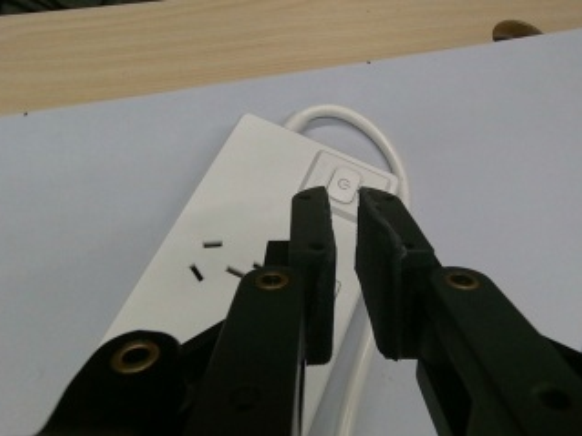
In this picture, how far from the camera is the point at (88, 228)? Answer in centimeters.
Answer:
19.6 centimeters
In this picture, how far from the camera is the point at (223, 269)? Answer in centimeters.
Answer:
16.8 centimeters
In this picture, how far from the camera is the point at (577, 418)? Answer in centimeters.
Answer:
4.4 centimeters
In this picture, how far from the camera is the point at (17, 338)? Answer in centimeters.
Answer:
17.5 centimeters
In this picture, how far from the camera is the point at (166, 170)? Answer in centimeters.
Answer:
21.1 centimeters
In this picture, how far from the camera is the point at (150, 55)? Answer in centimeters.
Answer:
26.5 centimeters
